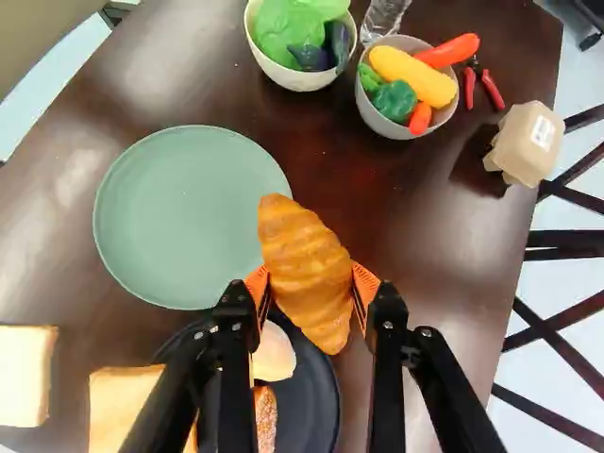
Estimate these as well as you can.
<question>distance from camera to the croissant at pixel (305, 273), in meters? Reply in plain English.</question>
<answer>I'd say 0.157 meters.</answer>
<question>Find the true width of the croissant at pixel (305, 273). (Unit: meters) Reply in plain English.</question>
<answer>About 0.063 meters across.</answer>
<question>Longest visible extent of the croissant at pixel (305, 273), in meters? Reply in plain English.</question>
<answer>around 0.132 meters</answer>
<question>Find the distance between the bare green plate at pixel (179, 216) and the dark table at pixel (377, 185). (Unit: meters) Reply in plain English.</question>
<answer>roughly 0.311 meters</answer>
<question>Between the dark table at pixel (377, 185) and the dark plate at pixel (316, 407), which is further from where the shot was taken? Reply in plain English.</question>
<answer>The dark table is the farther one.</answer>
